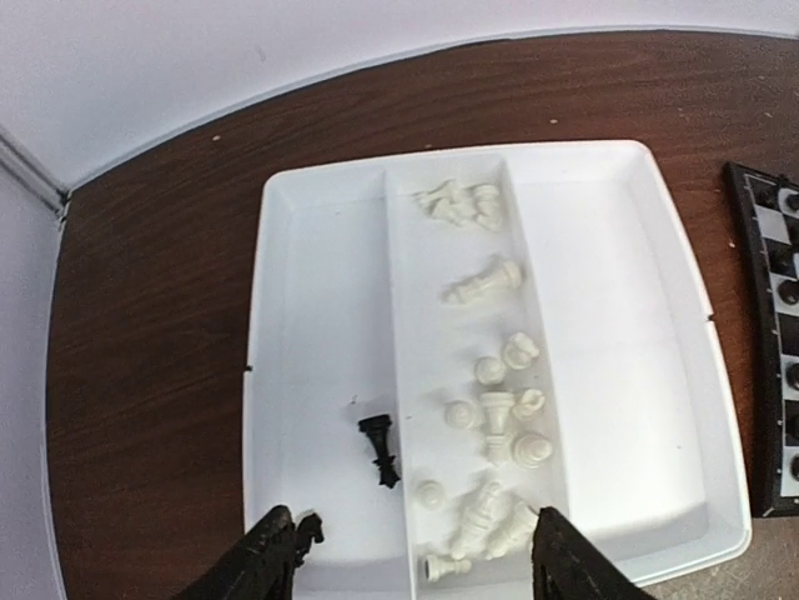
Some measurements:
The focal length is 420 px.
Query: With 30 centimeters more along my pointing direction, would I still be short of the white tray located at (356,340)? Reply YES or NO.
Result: NO
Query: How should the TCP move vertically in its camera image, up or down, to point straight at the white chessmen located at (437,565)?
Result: down
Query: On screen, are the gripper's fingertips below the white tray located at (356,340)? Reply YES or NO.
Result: YES
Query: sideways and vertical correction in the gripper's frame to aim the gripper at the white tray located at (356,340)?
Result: left: 3.6 centimeters, then down: 3.6 centimeters
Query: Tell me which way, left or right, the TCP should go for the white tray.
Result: left
